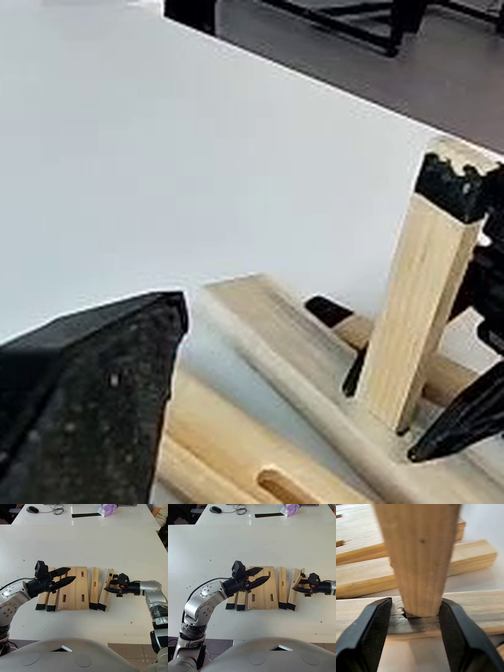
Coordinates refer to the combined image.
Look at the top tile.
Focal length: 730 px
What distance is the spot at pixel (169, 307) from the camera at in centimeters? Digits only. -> 9.8
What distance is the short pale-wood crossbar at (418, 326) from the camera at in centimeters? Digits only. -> 26.7
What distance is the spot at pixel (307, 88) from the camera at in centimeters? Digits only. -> 73.6
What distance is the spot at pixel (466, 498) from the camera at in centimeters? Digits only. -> 26.5
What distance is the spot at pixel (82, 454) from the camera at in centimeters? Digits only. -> 7.4
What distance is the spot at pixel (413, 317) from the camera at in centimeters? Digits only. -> 26.6
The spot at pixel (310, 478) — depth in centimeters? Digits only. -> 24.3
